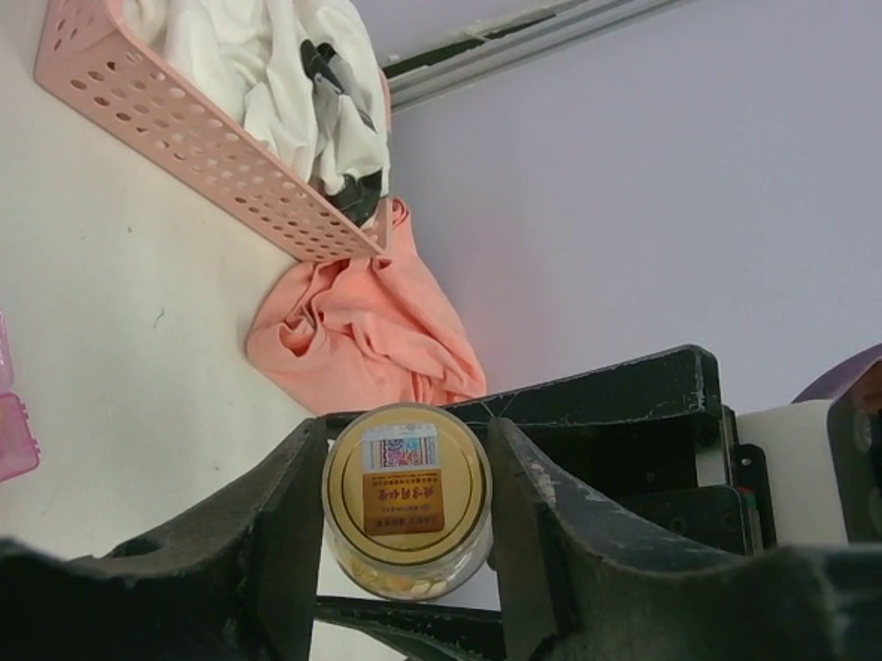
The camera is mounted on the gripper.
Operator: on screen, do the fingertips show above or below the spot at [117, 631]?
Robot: above
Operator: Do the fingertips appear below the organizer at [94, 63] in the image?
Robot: yes
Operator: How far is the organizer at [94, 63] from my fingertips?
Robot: 300 millimeters
